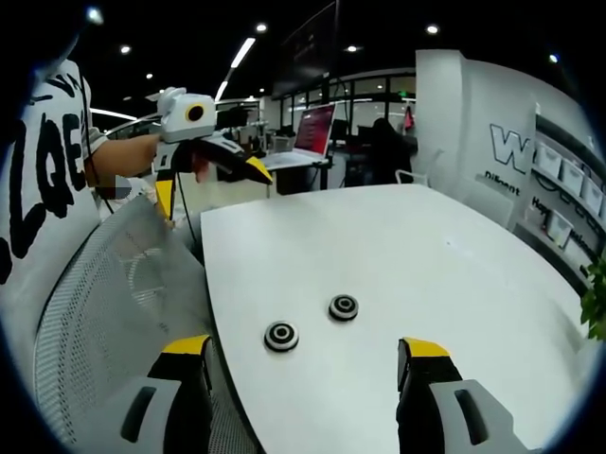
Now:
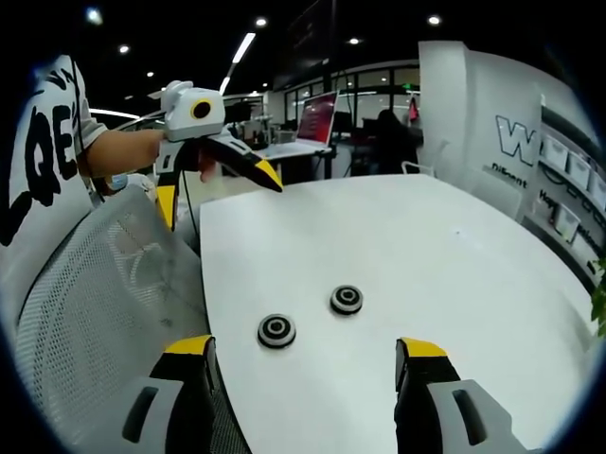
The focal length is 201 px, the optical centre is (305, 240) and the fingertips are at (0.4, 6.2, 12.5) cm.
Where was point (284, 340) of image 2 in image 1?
[288, 344]
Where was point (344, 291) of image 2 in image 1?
[341, 300]
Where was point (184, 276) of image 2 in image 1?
[185, 281]
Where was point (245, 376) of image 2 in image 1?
[254, 378]
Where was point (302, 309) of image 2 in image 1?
[302, 316]
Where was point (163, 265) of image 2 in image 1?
[164, 269]
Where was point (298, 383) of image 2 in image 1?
[302, 383]
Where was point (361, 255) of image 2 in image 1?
[356, 265]
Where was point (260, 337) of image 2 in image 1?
[267, 341]
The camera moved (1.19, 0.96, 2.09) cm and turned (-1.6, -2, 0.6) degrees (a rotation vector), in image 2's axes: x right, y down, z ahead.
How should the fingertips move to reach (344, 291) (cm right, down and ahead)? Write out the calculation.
Same point in image 1: (341, 300)
Lens distortion: small
Corrected for the turn = (341, 300) rotated by (1.6, 2, -0.6) degrees = (349, 294)
Parallax in x = 349 - 344 = 5 px, too small to triangulate
Depth by eye ~ 25.0 cm
Right of the camera ~ 5.0 cm
Down from the camera ~ 6.6 cm
From the fingertips = (right, down, depth) - fingertips = (5.0, 6.6, 25.0) - (0.4, 6.2, 12.5) = (4.6, 0.4, 12.5) cm
Would the fingertips close on that exact spot? no
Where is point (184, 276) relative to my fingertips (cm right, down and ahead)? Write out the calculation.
Same point in image 1: (185, 281)
Lens distortion: too large to triangulate
Depth by eye ~ 27.0 cm
Right of the camera ~ -19.0 cm
Down from the camera ~ 5.6 cm
From the fingertips = (right, down, depth) - fingertips = (-19.0, 5.6, 27.0) - (0.4, 6.2, 12.5) = (-19.4, -0.6, 14.5) cm
Would the fingertips close on that exact spot? no
